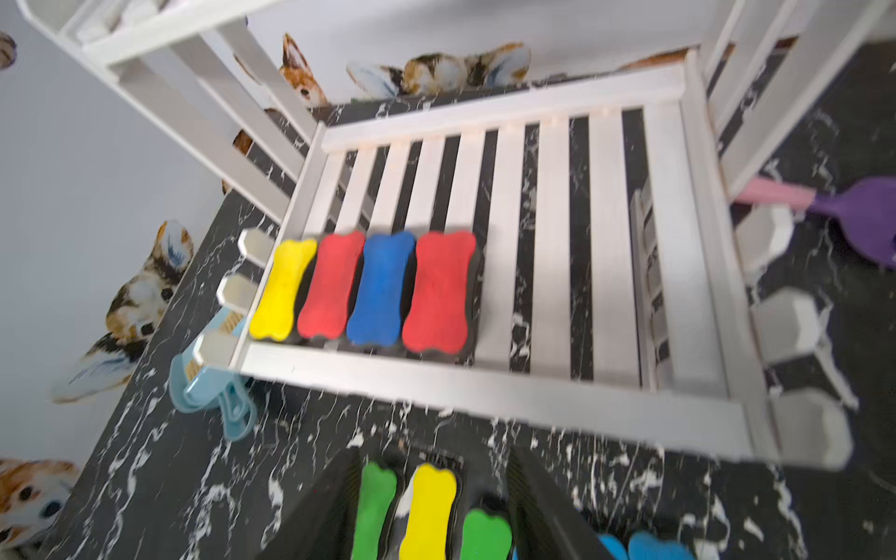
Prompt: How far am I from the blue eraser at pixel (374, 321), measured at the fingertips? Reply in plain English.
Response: 103 mm away.

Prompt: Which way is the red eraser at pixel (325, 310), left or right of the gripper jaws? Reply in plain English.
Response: Left, that's it.

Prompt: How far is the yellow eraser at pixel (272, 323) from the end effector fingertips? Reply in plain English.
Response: approx 163 mm

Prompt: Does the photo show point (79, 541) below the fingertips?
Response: Yes.

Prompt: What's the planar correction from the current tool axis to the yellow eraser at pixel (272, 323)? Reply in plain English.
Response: It's 111 mm left and 29 mm down in the gripper's frame.

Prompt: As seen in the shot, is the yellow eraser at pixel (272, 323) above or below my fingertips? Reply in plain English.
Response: The yellow eraser at pixel (272, 323) appears above the fingertips in the shot.

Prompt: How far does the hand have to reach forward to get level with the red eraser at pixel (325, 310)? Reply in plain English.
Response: About 111 mm, forward only.

